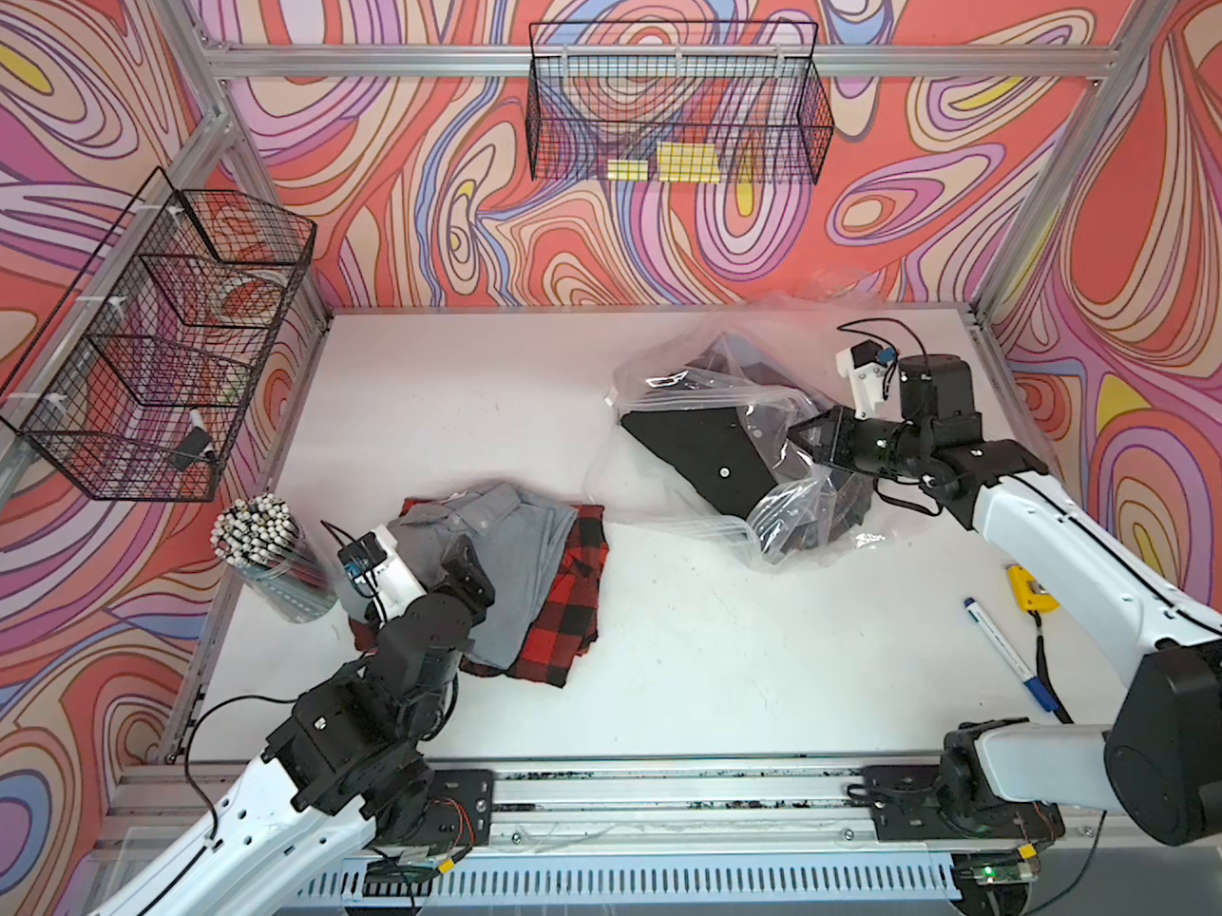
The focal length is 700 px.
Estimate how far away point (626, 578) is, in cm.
91.7
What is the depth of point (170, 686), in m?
0.856
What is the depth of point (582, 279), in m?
1.228
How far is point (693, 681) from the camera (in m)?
0.833
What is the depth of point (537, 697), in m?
0.825
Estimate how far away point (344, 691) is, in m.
0.587
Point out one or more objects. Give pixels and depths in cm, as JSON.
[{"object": "bundle of rods", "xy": [257, 538], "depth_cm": 75.0}]
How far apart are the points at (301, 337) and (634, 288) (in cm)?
59.2
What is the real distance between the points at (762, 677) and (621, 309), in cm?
67.2
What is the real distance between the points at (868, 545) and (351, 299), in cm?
94.8
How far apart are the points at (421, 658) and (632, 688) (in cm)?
36.2
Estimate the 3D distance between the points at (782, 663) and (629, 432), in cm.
36.6
